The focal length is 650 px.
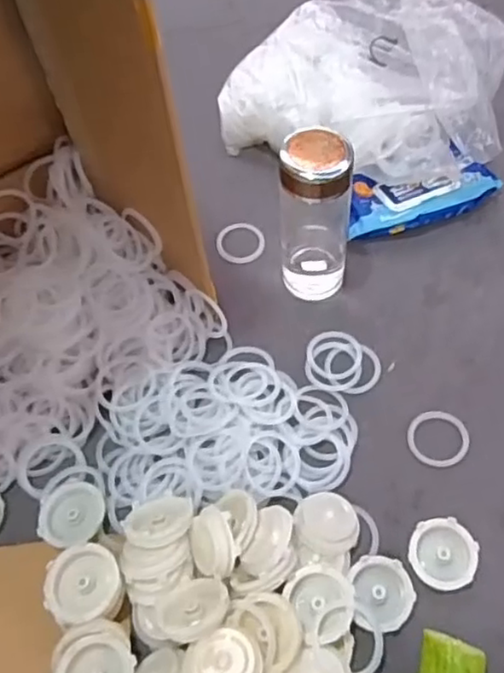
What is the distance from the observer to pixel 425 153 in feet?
2.541

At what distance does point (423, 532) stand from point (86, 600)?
0.290 meters

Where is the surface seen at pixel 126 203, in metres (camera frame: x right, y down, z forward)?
(-0.123, -0.132, 0.647)

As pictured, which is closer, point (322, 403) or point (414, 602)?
point (414, 602)

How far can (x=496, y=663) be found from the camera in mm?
538

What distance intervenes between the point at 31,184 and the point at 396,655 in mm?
540

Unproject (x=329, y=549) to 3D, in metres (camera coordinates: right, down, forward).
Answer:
(0.068, 0.183, 0.570)

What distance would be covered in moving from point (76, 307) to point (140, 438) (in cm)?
14.3

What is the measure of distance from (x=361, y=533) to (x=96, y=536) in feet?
0.777

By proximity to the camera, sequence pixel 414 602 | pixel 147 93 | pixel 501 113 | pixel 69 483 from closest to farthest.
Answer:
1. pixel 147 93
2. pixel 414 602
3. pixel 69 483
4. pixel 501 113

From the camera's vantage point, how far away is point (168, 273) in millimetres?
689

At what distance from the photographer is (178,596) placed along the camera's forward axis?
0.548 meters

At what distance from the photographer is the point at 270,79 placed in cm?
79.4

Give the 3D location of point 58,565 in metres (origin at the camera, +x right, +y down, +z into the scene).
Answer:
(-0.157, 0.186, 0.560)

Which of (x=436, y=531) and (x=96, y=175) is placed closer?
(x=436, y=531)

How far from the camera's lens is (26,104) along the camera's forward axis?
0.618 metres

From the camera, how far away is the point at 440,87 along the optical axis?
0.687 m

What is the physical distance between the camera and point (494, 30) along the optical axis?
0.702m

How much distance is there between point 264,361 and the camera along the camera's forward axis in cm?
68.8

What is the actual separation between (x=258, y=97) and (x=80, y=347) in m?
0.378

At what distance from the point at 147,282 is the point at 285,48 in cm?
37.4

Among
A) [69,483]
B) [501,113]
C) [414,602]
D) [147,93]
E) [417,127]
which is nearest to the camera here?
[147,93]

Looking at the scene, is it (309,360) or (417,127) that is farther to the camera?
(417,127)
